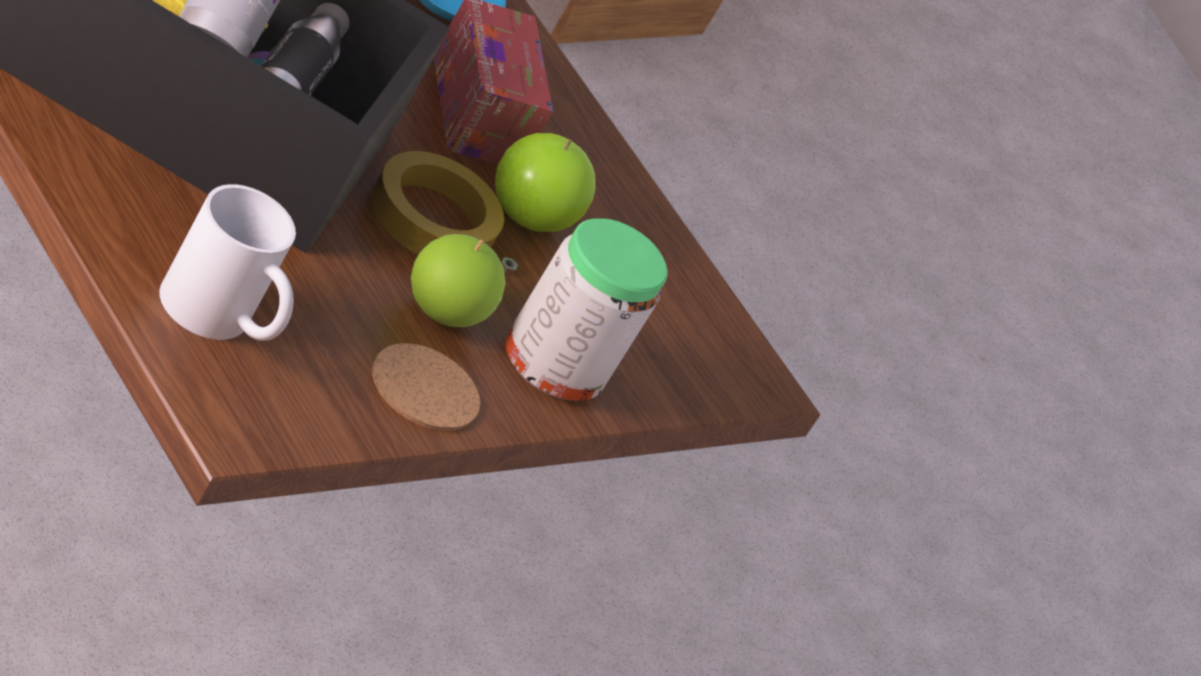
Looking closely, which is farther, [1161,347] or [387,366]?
[1161,347]

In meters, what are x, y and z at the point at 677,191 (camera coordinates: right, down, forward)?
(0.096, -0.183, 4.937)

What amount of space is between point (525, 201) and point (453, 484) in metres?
1.178

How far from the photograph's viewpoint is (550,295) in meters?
3.041

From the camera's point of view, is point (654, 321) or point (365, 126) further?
point (654, 321)

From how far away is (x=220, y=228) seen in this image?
289.3cm

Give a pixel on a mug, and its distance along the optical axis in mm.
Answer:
(231, 266), 2902 mm

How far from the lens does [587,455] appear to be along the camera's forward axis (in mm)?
3084

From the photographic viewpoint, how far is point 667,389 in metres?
3.158

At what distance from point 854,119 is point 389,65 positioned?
212.6cm

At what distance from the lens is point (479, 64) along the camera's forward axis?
324.3cm

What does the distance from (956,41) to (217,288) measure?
2.744 m

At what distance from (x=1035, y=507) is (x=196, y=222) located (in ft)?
6.800

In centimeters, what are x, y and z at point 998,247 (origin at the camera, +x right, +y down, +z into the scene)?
(52.2, -11.9, 518.0)

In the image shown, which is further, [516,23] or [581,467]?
[581,467]

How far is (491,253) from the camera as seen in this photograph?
120.81 inches

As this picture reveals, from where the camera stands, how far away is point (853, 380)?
4.813 m

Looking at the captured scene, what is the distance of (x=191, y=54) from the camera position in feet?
9.874

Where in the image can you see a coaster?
[425,387]
